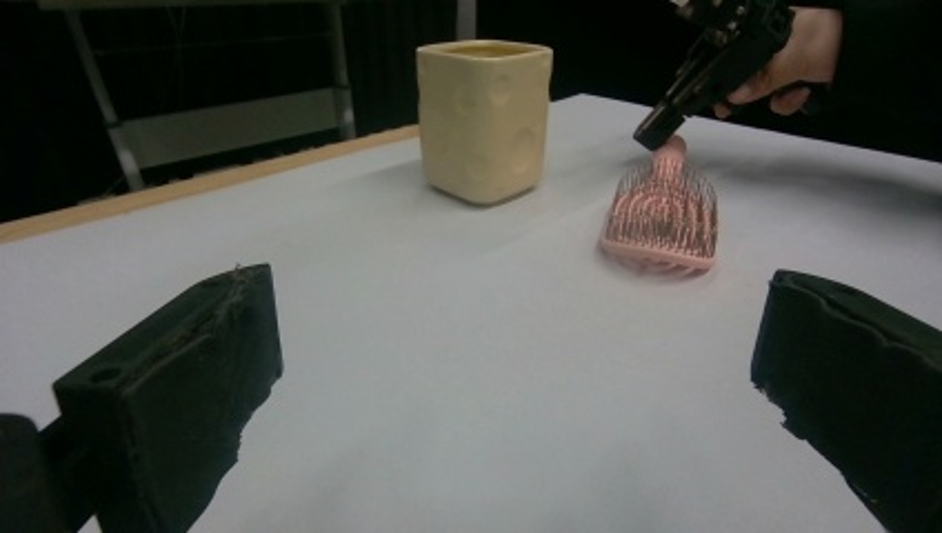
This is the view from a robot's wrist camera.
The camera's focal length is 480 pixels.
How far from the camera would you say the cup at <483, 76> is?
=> 12.7 in.
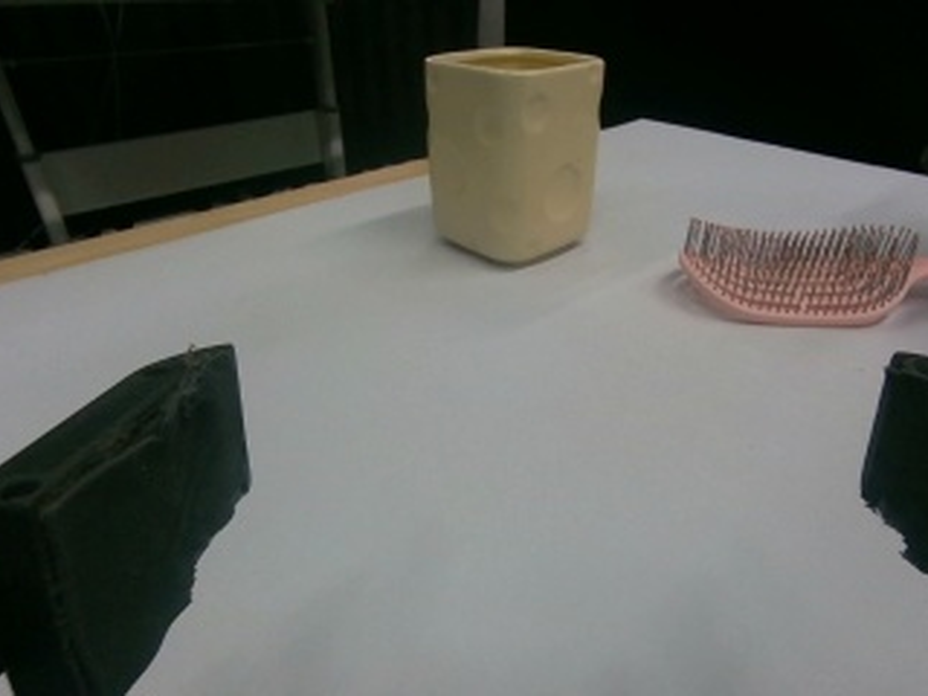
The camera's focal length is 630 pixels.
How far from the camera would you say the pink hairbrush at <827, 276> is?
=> 13.1 in.
